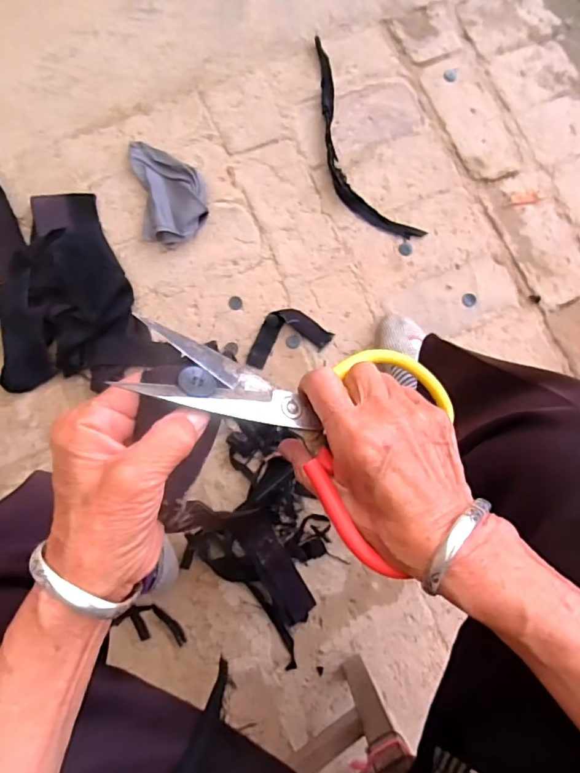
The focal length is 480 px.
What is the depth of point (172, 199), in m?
0.763
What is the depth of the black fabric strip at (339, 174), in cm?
80.6
